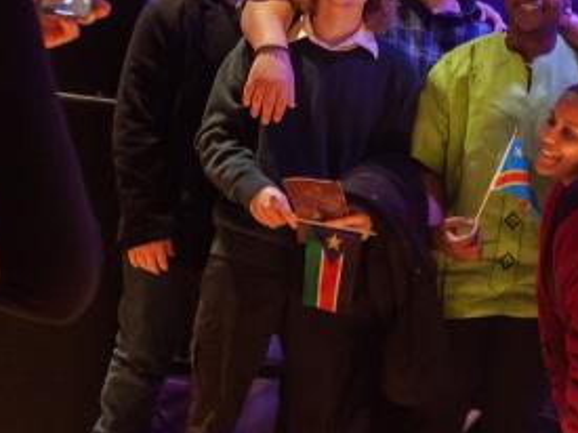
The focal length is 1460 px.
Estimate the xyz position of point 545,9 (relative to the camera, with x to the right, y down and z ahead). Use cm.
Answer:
(64, -52, 359)

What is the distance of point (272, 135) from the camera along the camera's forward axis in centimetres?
360

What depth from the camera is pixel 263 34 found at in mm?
3556

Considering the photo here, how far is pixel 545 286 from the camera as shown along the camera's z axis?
3000mm

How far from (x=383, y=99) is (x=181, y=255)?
0.70 m

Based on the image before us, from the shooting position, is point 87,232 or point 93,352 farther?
point 93,352

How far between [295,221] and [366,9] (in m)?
0.61

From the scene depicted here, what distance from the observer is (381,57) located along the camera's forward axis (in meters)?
3.66

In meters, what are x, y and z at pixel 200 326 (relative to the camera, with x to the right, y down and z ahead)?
(-0.22, 0.27, 3.72)

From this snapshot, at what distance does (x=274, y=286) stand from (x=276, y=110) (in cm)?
45

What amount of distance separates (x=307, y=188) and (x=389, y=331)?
19.3 inches

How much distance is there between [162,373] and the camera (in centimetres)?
398

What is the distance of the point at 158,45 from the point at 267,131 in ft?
1.45

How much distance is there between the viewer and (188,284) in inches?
156

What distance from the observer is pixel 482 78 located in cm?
363

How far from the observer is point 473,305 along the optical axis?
3.59 meters

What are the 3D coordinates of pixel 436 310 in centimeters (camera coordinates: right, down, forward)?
(36, 23, 354)

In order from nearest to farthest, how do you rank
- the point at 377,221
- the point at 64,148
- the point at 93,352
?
the point at 64,148 → the point at 377,221 → the point at 93,352

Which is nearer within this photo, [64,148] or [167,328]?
[64,148]

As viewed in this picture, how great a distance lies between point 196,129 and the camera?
3.90 meters

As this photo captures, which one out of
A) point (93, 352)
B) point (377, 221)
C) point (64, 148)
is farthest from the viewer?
point (93, 352)

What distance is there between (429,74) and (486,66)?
0.16 metres
